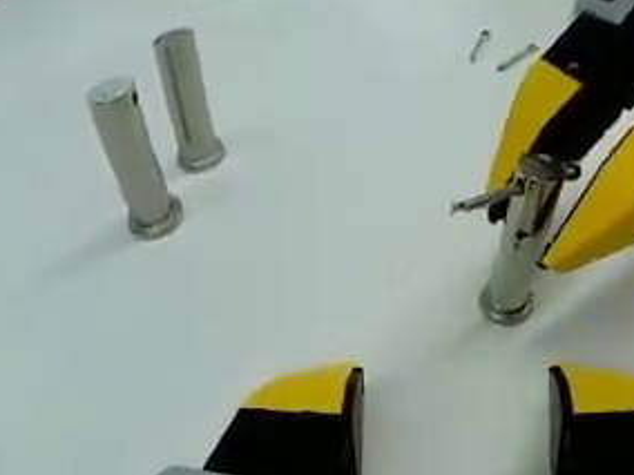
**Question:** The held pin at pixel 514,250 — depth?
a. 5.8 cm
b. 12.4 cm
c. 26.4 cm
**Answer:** b

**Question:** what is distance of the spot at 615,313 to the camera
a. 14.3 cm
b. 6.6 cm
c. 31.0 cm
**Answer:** a

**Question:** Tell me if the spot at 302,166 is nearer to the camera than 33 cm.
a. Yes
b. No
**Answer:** a

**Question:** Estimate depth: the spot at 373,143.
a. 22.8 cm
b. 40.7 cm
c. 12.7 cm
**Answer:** a

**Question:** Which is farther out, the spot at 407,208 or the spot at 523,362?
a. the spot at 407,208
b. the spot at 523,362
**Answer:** a

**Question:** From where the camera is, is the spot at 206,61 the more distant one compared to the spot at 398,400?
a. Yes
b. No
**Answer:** a

